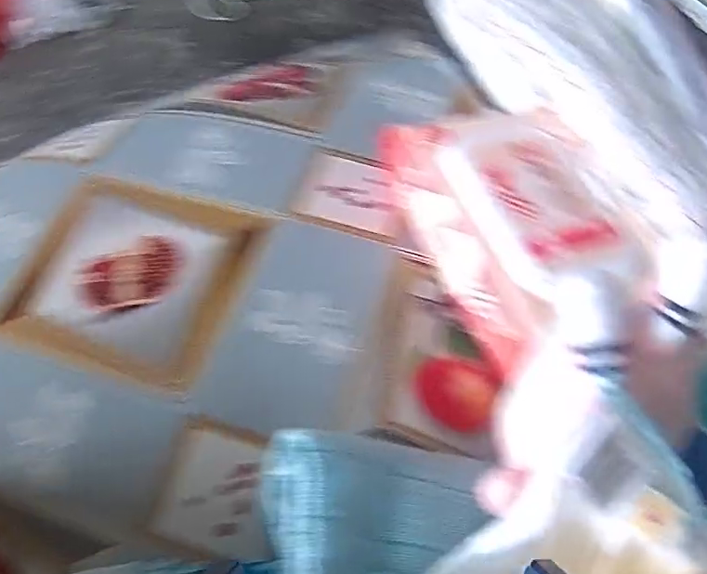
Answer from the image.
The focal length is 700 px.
**Question:** For this image, determine the depth of the spot at pixel x=133, y=250. In centimeters, please.
**Answer:** 38.7

**Question:** whether the spot at pixel x=459, y=51 is farther from the viewer than the spot at pixel x=285, y=398
**Answer:** yes

**Question:** depth from camera for the spot at pixel x=123, y=127
In centimeters, please.
**Answer:** 45.3

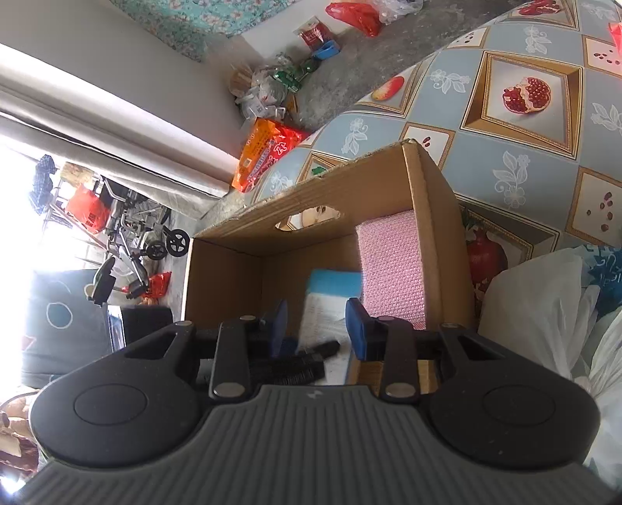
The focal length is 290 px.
**Question:** For this image, determine the depth of the spot at pixel x=397, y=311. In centimeters, please.
**Answer:** 23.6

**Question:** whether the spot at pixel x=320, y=416 is farther from the viewer than the spot at pixel x=193, y=139
**Answer:** no

**Question:** depth from camera for the spot at pixel x=438, y=310
In centimeters, please.
**Answer:** 12.9

